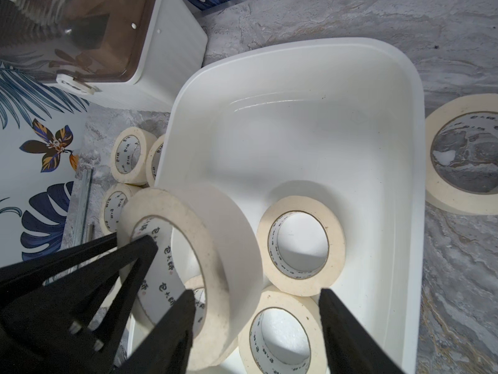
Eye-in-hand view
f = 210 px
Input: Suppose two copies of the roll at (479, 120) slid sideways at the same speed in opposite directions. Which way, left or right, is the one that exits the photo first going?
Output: right
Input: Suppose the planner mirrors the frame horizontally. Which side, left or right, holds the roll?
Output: left
